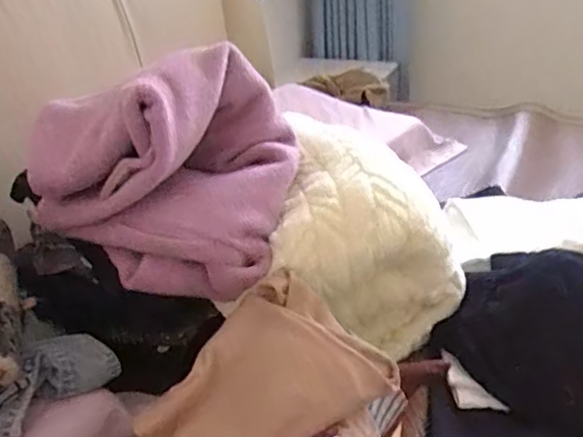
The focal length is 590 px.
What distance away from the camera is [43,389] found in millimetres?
622

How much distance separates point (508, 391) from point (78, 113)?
58.2 centimetres

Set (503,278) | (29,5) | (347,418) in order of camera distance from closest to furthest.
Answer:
(347,418) < (503,278) < (29,5)

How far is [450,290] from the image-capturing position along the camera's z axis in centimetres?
78.5

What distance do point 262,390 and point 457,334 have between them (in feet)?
1.089

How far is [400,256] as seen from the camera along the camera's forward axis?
2.079 ft

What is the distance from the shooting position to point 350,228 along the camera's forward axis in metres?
0.613

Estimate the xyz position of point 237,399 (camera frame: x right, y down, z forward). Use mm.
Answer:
(-50, 166, 536)

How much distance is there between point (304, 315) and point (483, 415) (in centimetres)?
27.2

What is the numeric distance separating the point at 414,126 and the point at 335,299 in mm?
698

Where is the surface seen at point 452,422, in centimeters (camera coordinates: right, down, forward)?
(18.1, 23.2, 69.0)

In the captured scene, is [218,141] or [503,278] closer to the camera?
[218,141]

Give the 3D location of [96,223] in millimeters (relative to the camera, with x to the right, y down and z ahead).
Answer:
(-210, 6, 614)

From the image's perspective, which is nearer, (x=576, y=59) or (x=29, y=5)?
(x=29, y=5)

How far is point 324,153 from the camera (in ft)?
2.339

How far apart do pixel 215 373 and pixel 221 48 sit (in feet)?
1.130

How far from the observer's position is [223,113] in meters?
0.671

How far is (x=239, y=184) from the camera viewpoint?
24.78 inches

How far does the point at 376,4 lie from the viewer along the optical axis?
2.150m

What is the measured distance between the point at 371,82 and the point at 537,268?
0.809 m

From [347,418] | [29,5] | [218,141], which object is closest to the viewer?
[347,418]

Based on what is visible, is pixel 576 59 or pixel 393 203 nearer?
pixel 393 203

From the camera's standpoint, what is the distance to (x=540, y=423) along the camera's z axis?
2.161ft
